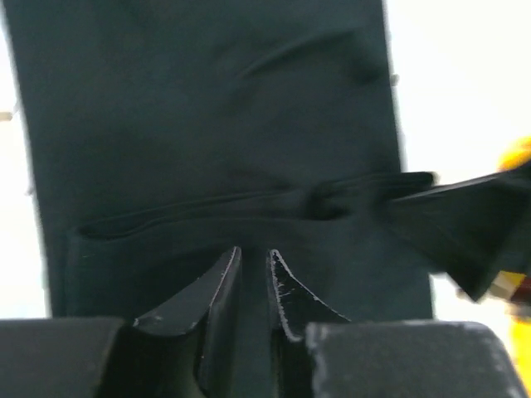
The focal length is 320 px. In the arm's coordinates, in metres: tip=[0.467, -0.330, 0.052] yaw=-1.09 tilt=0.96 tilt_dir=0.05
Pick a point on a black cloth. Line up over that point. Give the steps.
Black cloth: at (227, 123)
Going straight down, the gripper lands at: (225, 246)
Gap right in the image ≈ 0.002 m
Gap up in the image ≈ 0.067 m
Image right, in the arm's axes = (cos(yaw), sin(yaw)) = (cos(-1.09), sin(-1.09)) = (0.462, -0.887)
Image up, in the arm's axes = (-sin(yaw), cos(yaw)) = (0.887, 0.462)
Move = gap right · image right + gap up · image up = 0.002 · (0.462, -0.887) + 0.067 · (0.887, 0.462) = (0.060, 0.029) m
New position = tip + move = (0.467, -0.330) + (0.060, 0.029) = (0.527, -0.301) m
Length of the move = √(0.060² + 0.029²) = 0.067 m
Lined up to begin with (within 0.02 m)? 0.067 ≥ 0.02, so no
